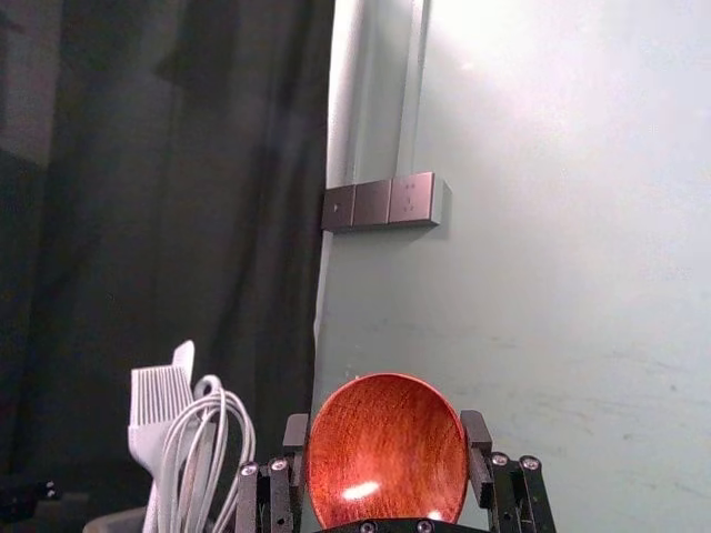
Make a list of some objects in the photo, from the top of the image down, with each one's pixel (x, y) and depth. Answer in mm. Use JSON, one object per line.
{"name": "black curtain", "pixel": [182, 189], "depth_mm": 781}
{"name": "gray wall socket", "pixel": [414, 200], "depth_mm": 756}
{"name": "white pastry brush", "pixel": [159, 394], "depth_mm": 242}

